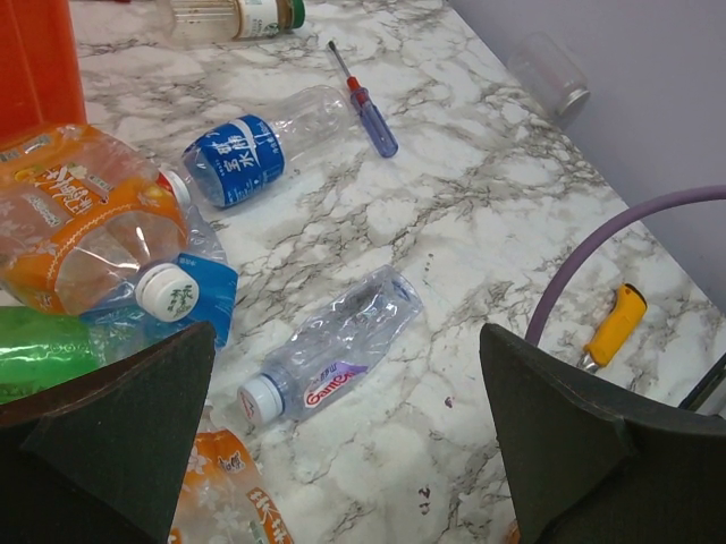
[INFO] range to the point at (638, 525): 6.7 cm
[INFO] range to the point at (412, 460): 35.8 cm
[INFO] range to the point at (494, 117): 64.6 cm
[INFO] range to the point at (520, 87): 71.5 cm
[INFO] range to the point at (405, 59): 64.4 cm
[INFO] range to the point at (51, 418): 7.3 cm
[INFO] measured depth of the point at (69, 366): 26.8 cm
